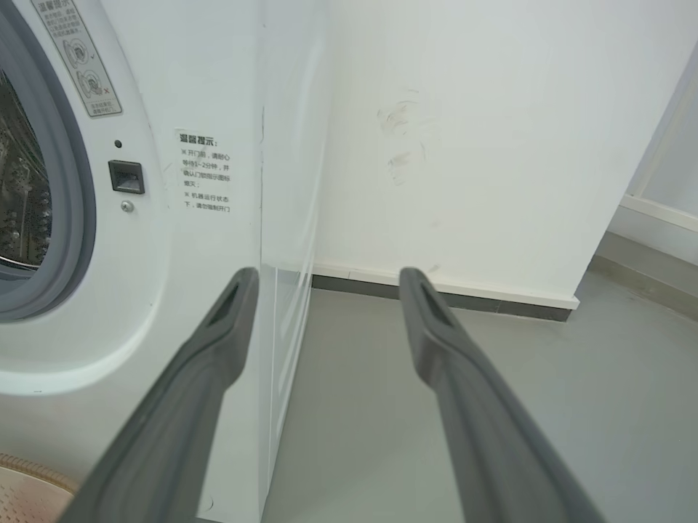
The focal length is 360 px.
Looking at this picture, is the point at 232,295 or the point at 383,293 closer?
the point at 232,295

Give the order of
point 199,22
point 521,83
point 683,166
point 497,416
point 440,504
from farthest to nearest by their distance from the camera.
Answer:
point 683,166
point 521,83
point 440,504
point 199,22
point 497,416

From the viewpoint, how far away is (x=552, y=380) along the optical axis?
81.2 cm

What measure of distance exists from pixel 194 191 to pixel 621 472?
2.659 feet

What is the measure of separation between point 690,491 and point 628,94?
74.0cm

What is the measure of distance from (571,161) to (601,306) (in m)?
0.521

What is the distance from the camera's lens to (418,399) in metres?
0.715

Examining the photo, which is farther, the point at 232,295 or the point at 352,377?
the point at 352,377

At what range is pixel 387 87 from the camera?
75.8 cm

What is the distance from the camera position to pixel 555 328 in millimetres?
976

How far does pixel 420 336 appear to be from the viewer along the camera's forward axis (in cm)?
9.1

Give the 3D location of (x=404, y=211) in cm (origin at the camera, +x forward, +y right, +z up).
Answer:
(88.5, 13.5, 12.4)

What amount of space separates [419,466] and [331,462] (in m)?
0.145

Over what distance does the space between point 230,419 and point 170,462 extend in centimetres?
31.4

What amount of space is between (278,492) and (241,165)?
1.689ft

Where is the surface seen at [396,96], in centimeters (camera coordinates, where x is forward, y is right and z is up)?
(76.6, 10.1, 35.1)

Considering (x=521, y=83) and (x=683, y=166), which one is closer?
(x=521, y=83)

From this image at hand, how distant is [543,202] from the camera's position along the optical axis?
2.798ft

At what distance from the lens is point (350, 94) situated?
769mm

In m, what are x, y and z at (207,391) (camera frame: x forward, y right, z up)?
(0.074, -0.030, -0.028)

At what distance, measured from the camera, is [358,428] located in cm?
64.0

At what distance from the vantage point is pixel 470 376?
0.077 m

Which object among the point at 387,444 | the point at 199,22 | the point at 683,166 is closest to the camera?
the point at 199,22
